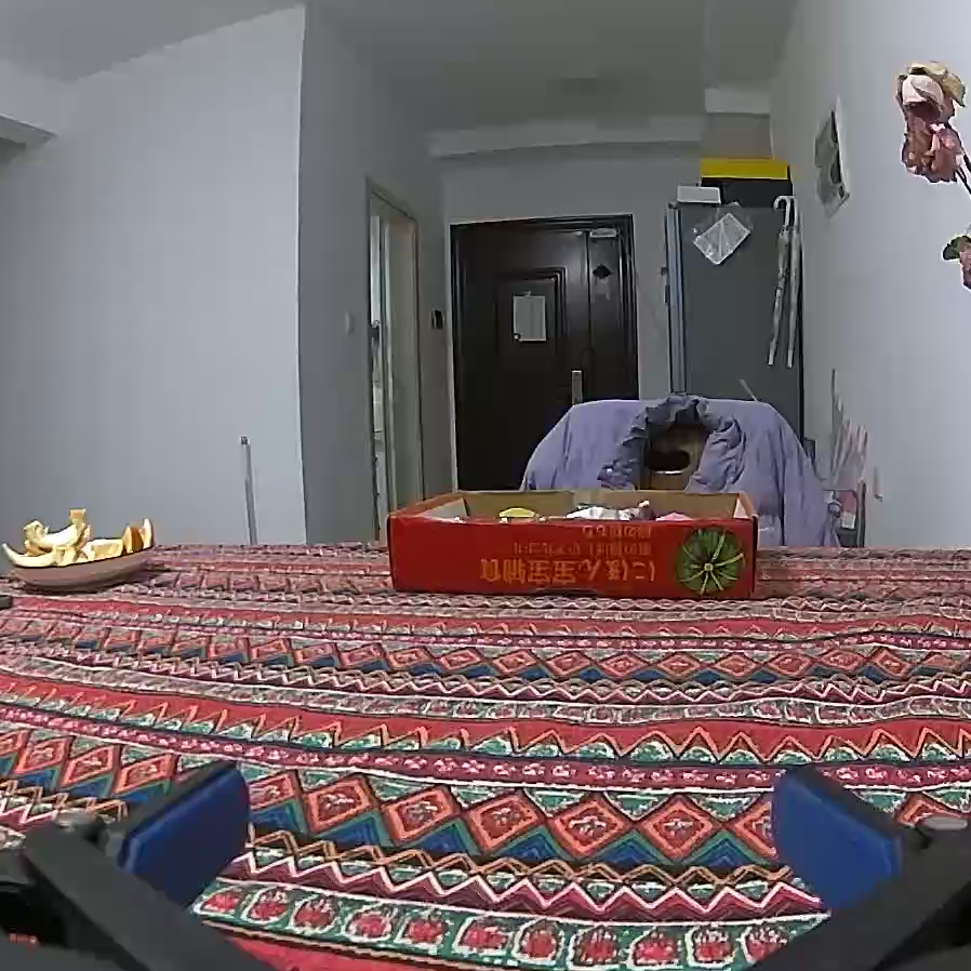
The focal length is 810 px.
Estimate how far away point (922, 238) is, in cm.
148.8
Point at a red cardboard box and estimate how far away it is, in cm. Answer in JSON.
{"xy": [447, 540], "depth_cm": 71.4}
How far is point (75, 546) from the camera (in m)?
0.826
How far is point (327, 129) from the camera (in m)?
3.058
